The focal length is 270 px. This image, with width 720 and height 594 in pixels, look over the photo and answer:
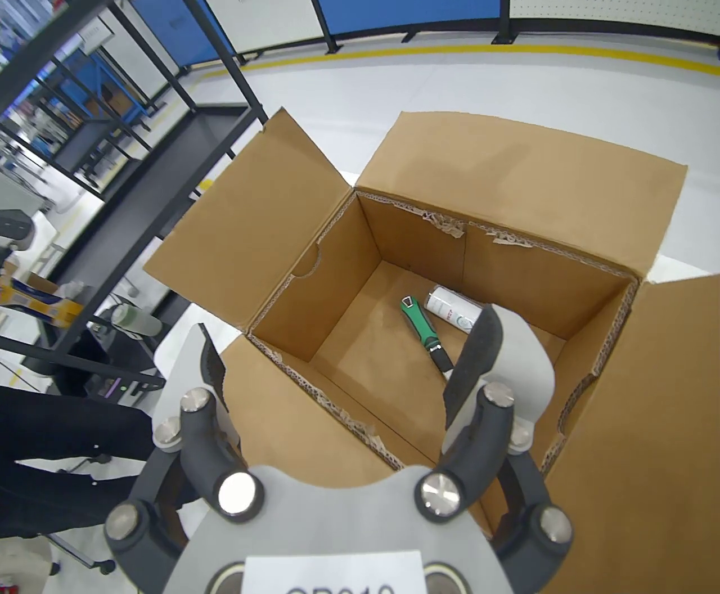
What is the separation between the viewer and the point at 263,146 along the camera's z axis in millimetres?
287

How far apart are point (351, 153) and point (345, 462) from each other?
69.96 inches

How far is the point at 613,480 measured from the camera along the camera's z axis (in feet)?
0.514

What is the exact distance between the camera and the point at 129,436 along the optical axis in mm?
789

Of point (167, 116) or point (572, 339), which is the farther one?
point (167, 116)

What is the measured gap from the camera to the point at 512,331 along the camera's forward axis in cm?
8.4

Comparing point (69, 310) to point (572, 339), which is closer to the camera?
point (572, 339)

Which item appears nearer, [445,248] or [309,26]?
[445,248]

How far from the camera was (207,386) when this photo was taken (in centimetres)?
8.6

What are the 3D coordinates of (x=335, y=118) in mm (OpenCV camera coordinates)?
(-107, -1273, 1886)

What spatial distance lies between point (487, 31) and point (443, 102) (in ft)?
2.498

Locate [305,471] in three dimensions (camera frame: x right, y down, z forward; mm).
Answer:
(-36, 137, 214)

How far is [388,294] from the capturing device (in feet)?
1.446

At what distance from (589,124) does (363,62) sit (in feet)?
5.828

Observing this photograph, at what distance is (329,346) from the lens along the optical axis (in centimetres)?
43.9

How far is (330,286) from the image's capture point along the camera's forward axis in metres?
0.393

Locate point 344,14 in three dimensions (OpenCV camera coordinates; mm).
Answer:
(-43, -2381, 2096)

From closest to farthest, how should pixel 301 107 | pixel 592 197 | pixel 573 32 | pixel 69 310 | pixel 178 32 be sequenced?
pixel 592 197
pixel 69 310
pixel 573 32
pixel 301 107
pixel 178 32

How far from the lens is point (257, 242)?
0.302 metres

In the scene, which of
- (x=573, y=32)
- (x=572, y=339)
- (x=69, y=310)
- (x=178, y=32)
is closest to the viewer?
(x=572, y=339)

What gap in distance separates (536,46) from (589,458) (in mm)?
2462
